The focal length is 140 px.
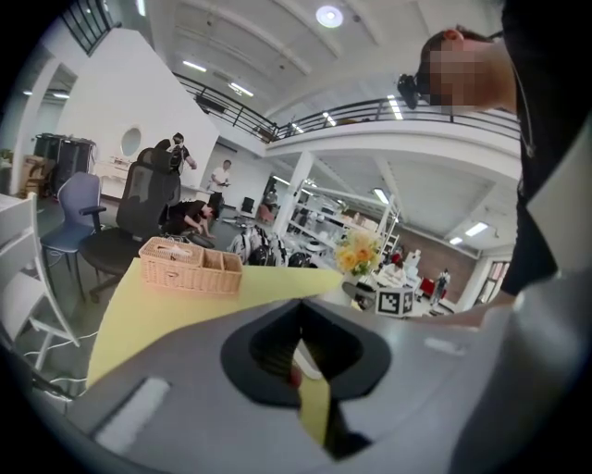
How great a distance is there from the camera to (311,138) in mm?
2744

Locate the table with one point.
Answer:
(140, 315)

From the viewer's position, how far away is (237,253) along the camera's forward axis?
1.91 metres

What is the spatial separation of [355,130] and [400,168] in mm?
1436

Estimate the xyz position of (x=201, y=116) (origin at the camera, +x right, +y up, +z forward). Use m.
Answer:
(-1.923, 2.312, 1.957)

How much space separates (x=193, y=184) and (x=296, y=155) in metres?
2.57

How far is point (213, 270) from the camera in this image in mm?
369

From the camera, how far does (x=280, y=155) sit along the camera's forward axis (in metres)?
3.87

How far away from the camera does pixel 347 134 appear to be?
2.14 metres

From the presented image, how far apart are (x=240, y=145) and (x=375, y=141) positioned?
4.00 meters

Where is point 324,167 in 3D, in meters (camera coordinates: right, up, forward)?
(0.795, 1.971, 3.961)

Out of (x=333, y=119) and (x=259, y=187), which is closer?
(x=333, y=119)

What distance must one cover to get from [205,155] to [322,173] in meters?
3.60

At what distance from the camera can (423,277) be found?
4.97 m

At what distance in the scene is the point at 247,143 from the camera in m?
4.00

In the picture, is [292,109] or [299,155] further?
[292,109]

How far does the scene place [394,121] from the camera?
1.48 meters

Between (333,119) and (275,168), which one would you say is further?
(275,168)
